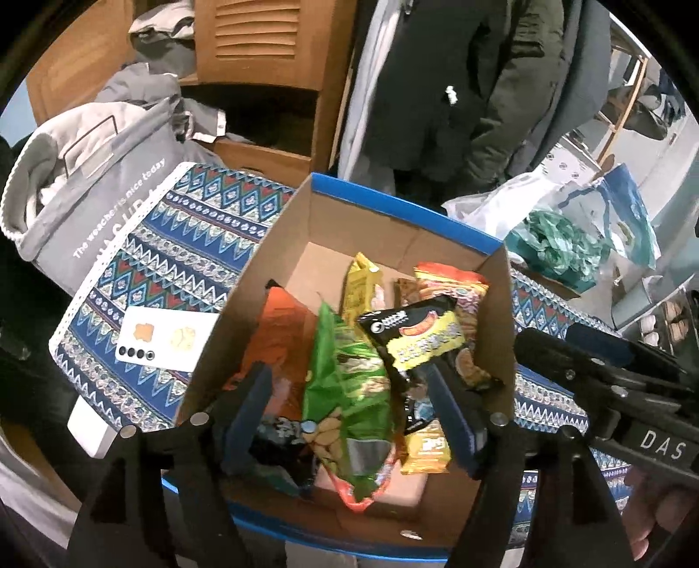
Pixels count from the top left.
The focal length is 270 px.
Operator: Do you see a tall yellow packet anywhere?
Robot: Yes
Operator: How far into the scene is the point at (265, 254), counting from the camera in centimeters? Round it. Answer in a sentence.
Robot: The z-distance from the camera to the point at (265, 254) is 22 cm.
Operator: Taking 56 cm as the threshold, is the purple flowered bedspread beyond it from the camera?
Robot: The camera can't see the purple flowered bedspread from here.
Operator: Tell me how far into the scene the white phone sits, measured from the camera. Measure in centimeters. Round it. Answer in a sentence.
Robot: Seen from the camera, the white phone lies at a depth of 26 cm.
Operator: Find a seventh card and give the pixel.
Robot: I can't find the seventh card in this picture.
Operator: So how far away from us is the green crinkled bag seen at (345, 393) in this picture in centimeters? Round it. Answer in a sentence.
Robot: The depth at the green crinkled bag seen at (345, 393) is 16 cm.
